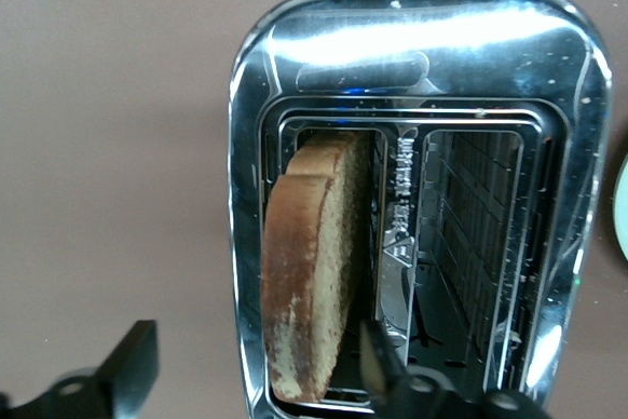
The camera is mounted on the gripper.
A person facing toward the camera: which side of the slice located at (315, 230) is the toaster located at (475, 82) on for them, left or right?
Left.
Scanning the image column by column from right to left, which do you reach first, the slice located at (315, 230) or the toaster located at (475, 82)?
The toaster.
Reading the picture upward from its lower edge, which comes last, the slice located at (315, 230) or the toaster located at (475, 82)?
The toaster.
